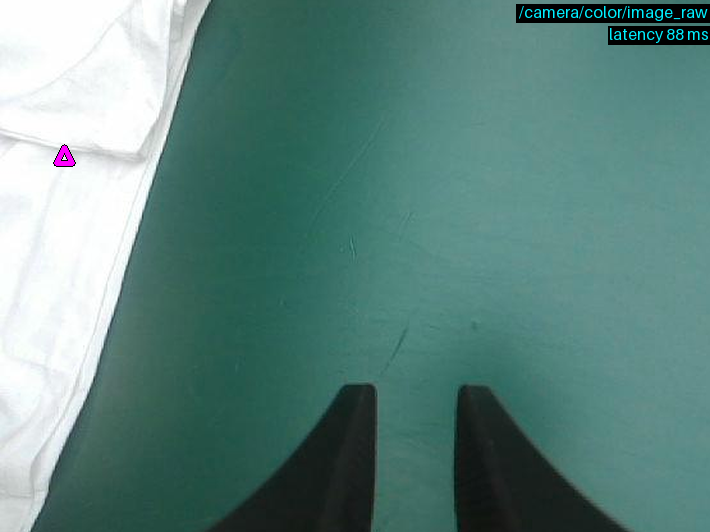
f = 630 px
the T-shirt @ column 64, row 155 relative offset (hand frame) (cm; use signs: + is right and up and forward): (-19.7, +0.3, +25.6)
